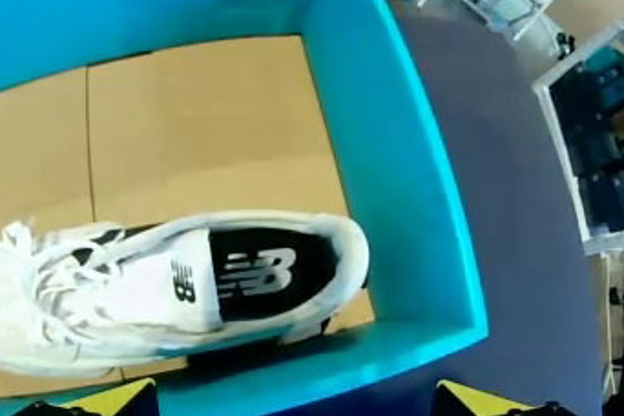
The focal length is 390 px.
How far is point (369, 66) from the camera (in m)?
0.24
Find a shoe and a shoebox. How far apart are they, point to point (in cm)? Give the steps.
Shoe: pixel (92, 300), depth ≈ 18.9 cm
Shoebox: pixel (13, 37), depth ≈ 21.5 cm
Gap in the image plane ≈ 23.5 cm
Depth gap = 21.5 - 18.9 = 2.6 cm
Total distance = sqrt(gap in the image plane^2 + depth gap^2) = sqrt(23.5^2 + 2.6^2) = 23.6 cm
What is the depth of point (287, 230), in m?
0.21
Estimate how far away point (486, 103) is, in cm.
39.1
